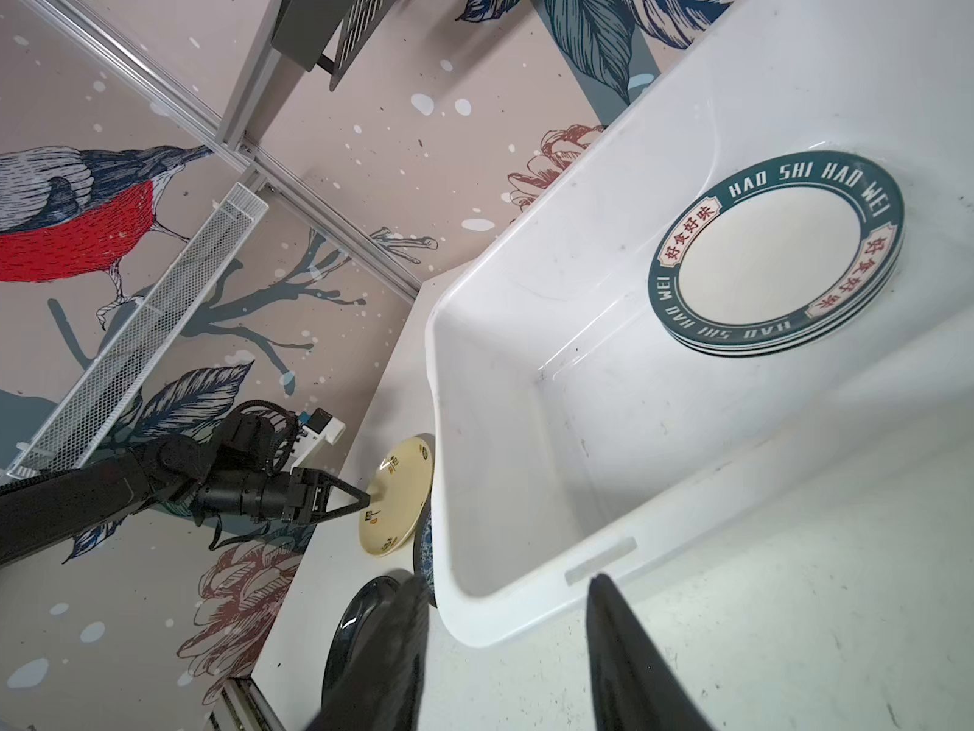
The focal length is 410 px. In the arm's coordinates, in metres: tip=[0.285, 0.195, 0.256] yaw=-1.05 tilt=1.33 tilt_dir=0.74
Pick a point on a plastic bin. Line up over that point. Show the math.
Plastic bin: pixel (556, 443)
Where the gripper would land: (791, 705)
Gap right in the picture ≈ -0.124 m
Gap up in the picture ≈ 0.207 m
Picture right, in the arm's axes = (cos(yaw), sin(yaw)) = (cos(-1.05), sin(-1.05)) = (0.498, -0.867)
Picture up, in the arm's axes = (-sin(yaw), cos(yaw)) = (0.867, 0.498)
Move = gap right × picture right + gap up × picture up = -0.124 × (0.498, -0.867) + 0.207 × (0.867, 0.498) = (0.118, 0.211) m
Target = tip + move = (0.285, 0.195) + (0.118, 0.211) = (0.403, 0.406) m
Length of the move = √(0.118² + 0.211²) = 0.242 m
Lined up before moving (within 0.02 m)? 0.242 ≥ 0.02, so no
